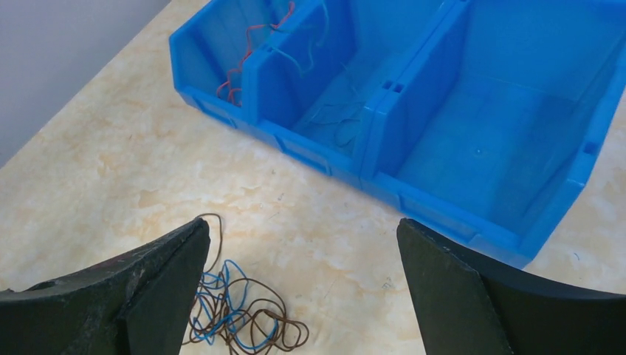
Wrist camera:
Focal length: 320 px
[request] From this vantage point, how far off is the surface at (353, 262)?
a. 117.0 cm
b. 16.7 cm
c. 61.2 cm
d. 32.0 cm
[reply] d.
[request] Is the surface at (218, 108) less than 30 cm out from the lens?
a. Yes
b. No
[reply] b.
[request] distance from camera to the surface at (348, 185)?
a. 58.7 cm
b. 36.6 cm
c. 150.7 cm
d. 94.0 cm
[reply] b.
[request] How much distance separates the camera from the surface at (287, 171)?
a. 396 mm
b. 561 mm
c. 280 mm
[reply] a.
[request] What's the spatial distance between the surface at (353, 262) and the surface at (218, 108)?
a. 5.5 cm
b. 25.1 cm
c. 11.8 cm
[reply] b.
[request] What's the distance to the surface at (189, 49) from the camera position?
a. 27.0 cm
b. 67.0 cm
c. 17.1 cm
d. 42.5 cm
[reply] d.
